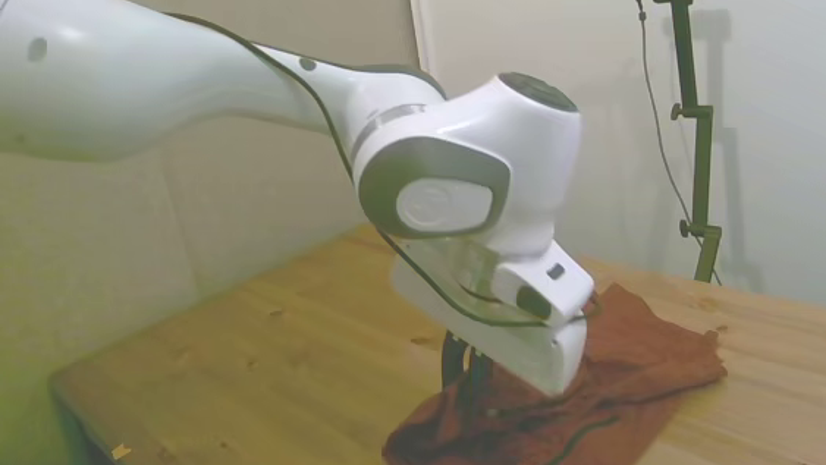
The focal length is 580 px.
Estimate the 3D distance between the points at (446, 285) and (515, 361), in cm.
9.2
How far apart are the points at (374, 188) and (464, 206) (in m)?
0.065
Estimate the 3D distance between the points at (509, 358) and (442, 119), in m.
0.235
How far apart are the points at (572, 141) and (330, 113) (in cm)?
20.6
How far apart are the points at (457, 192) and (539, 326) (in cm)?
14.8
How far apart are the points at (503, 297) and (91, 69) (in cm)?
32.9
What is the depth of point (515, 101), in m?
0.423
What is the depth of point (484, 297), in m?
0.499
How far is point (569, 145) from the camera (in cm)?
44.4
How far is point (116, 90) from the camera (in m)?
0.326
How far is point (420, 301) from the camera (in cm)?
56.0
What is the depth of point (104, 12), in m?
0.330
